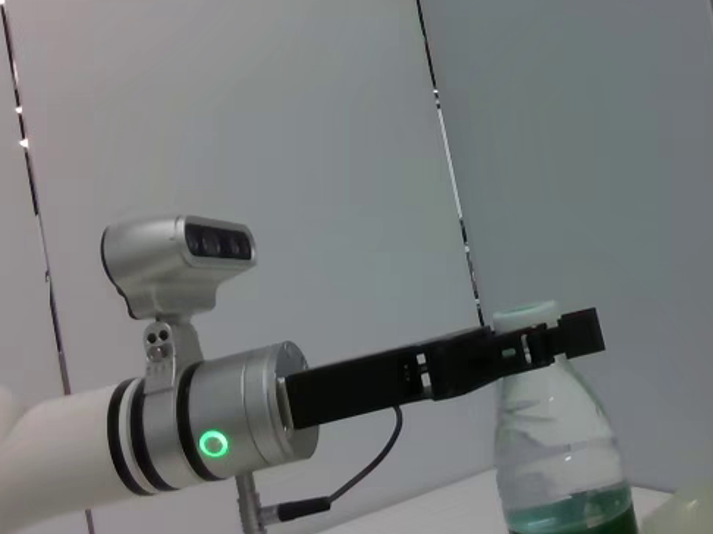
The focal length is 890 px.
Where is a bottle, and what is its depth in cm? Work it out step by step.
Position in the image: (559, 461)
Opposite edges: (496, 464), (615, 441)
Size in pixels = √((615 - 496)² + (464 - 441)²) = 121 px
True size ≈ 5.7 cm
Depth = focal length × true size / size in pixels = 890 × 5.7 / 121 = 41.9 cm
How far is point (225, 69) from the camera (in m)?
0.863
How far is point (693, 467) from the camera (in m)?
0.713
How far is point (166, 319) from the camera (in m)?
0.435
